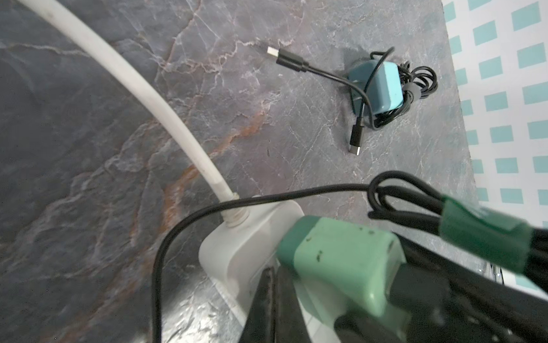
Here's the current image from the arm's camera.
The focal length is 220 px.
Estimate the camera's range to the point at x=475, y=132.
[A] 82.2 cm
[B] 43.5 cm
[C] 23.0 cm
B
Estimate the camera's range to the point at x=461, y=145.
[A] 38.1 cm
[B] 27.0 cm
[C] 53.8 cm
A
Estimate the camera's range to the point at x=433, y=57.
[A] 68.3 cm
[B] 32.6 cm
B
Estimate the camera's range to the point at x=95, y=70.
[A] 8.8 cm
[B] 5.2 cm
A
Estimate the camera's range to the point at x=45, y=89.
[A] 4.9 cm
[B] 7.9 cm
B
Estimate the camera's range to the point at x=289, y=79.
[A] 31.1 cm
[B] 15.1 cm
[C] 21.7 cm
B
